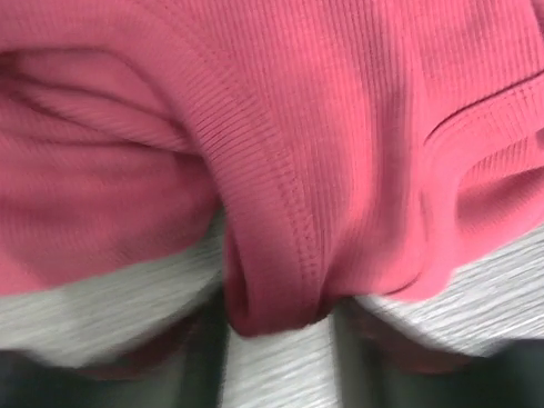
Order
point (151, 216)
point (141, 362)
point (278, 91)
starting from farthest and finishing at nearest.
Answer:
1. point (151, 216)
2. point (278, 91)
3. point (141, 362)

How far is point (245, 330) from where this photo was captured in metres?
0.134

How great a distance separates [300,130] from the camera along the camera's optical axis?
0.117 metres

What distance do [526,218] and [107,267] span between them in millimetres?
144

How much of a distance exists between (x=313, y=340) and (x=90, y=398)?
5.23 inches

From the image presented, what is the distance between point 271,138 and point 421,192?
0.048 meters

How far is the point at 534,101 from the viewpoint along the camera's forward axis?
12.3 centimetres

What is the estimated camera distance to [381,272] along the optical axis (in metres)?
0.130

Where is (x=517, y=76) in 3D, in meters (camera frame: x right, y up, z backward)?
(0.069, 0.036, -0.121)

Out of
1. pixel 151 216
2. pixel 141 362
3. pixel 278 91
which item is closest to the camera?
pixel 141 362

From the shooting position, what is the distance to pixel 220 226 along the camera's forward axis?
15.4 centimetres

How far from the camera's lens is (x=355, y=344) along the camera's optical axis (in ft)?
0.322

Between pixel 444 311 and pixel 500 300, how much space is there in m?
0.028

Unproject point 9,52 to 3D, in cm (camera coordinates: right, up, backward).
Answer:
(-6.6, 3.8, -11.4)

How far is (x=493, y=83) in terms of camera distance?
122mm

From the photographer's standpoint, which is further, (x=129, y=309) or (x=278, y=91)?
(x=129, y=309)

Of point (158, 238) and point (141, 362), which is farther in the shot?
point (158, 238)

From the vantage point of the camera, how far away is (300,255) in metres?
0.121

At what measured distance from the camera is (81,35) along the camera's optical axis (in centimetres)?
11.1

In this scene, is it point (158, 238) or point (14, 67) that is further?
point (158, 238)

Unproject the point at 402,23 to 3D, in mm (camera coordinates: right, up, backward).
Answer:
(35, 48, -117)

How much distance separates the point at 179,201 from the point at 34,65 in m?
0.052

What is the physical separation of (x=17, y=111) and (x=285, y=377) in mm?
127
